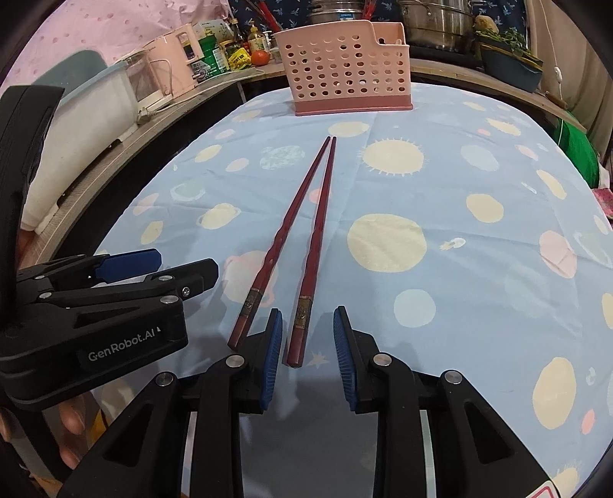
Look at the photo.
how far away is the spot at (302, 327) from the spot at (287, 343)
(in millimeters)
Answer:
I'd say 13 mm.
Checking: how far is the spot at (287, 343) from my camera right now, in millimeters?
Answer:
Depth: 125 mm.
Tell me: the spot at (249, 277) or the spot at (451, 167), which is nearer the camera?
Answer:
Going with the spot at (249, 277).
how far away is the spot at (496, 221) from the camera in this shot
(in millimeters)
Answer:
Roughly 140 mm from the viewpoint.
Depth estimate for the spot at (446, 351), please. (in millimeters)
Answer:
Maybe 102 mm.
